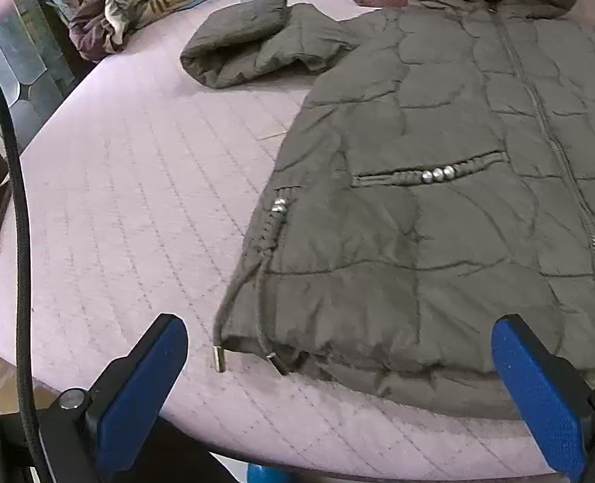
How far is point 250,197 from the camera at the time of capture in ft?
1.164

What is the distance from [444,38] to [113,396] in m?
0.527

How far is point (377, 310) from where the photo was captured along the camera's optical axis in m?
0.218

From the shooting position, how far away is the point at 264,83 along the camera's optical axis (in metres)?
0.478

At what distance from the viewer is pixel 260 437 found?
0.244 metres

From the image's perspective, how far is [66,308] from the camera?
32.1 centimetres

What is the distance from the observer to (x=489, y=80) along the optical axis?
1.185 ft

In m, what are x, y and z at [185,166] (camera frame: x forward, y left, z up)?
(0.402, 0.125, 0.081)

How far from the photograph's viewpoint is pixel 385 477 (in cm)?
22.6

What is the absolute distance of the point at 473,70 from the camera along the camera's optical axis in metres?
0.376

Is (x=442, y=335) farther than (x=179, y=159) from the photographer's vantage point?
No

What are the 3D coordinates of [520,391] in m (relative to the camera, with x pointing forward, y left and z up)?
(0.084, -0.059, -0.043)

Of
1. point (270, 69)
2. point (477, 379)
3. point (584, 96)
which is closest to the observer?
point (477, 379)

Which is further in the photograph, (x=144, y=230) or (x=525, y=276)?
(x=144, y=230)

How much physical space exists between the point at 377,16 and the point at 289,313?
1.640 ft

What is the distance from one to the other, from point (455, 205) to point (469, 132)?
0.091 m

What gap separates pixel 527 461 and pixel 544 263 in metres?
0.140

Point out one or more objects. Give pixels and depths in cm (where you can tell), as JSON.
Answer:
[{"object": "olive puffer coat", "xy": [495, 179], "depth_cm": 27.1}, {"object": "pink quilted bed", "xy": [146, 192], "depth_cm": 39.1}, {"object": "black cable", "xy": [13, 179]}]
